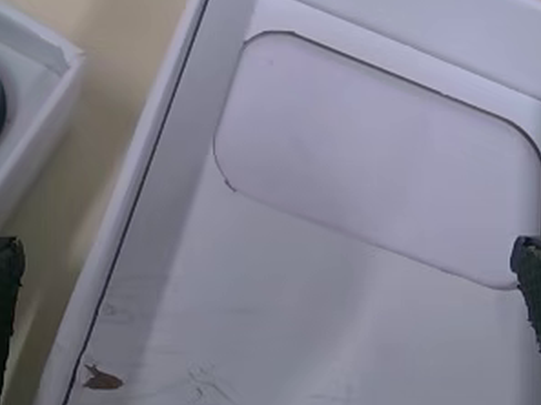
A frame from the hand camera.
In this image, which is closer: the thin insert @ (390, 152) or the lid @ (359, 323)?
lid
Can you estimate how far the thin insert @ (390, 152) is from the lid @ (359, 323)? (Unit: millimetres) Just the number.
42
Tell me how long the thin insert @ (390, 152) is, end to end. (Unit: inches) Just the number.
2.8
